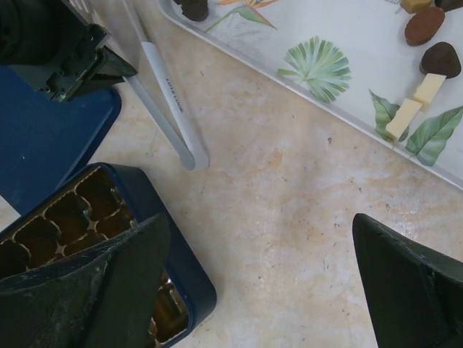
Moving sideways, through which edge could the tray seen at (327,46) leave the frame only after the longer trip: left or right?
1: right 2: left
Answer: 2: left
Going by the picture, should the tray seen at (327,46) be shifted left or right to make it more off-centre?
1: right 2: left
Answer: 1: right
